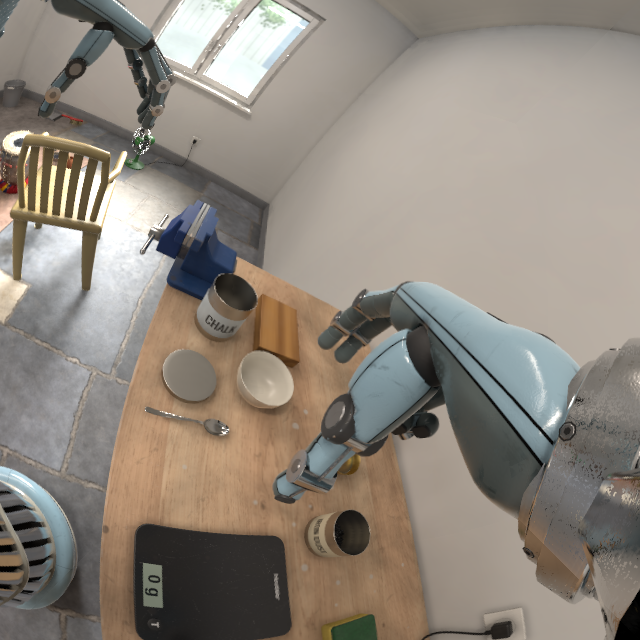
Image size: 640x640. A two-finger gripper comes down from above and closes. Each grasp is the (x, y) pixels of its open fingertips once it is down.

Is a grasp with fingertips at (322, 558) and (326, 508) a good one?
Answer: Yes

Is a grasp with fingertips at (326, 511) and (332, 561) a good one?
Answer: Yes

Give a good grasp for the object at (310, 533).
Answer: [[323, 510], [330, 561]]

